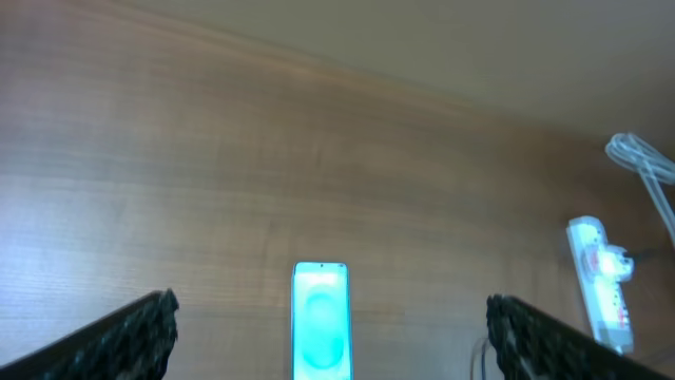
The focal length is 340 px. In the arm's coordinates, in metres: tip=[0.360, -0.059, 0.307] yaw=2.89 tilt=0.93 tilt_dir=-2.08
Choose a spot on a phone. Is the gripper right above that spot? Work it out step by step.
Phone: pixel (320, 295)
Spot straight below the gripper: (241, 337)
Gap right in the picture ≈ 0.086 m
Gap up in the picture ≈ 0.049 m
Picture right, in the arm's axes = (cos(yaw), sin(yaw)) = (cos(2.89), sin(2.89)) = (-0.969, 0.249)
Picture up, in the arm's axes = (-sin(yaw), cos(yaw)) = (-0.249, -0.969)
Move = gap right × picture right + gap up × picture up = 0.086 × (-0.969, 0.249) + 0.049 × (-0.249, -0.969) = (-0.096, -0.026) m
New position = tip + move = (0.360, -0.059) + (-0.096, -0.026) = (0.264, -0.085) m
Distance to move = √((-0.096)² + (-0.026)²) = 0.099 m
Lined up (within 0.02 m)? 0.099 ≥ 0.02, so no
